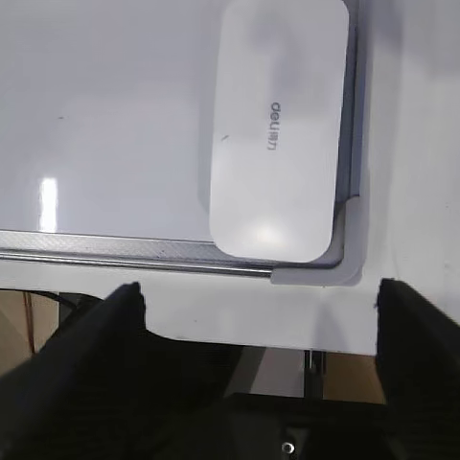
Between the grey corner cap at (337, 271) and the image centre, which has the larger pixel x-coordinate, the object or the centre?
the object

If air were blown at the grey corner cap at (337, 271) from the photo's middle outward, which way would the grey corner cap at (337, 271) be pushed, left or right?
right

